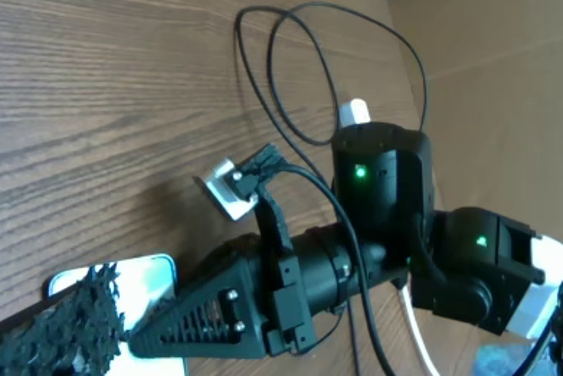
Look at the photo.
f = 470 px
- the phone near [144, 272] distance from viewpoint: 31.7 centimetres
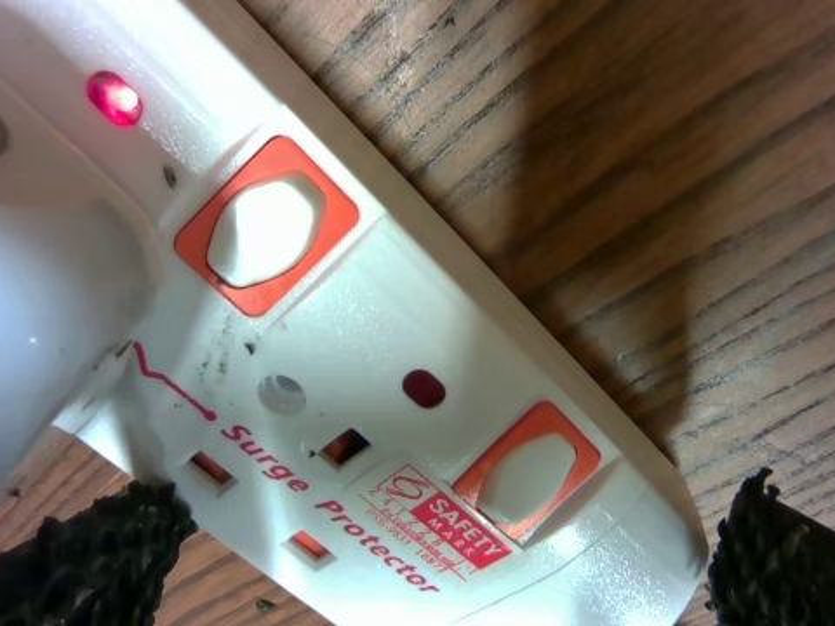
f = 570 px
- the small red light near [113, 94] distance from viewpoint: 6.8 centimetres
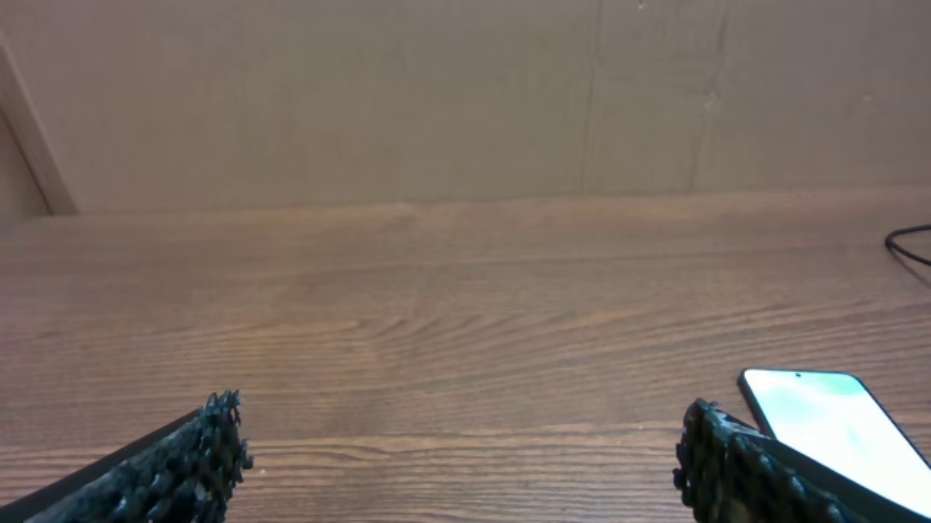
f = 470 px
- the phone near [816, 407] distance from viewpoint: 29.5 centimetres
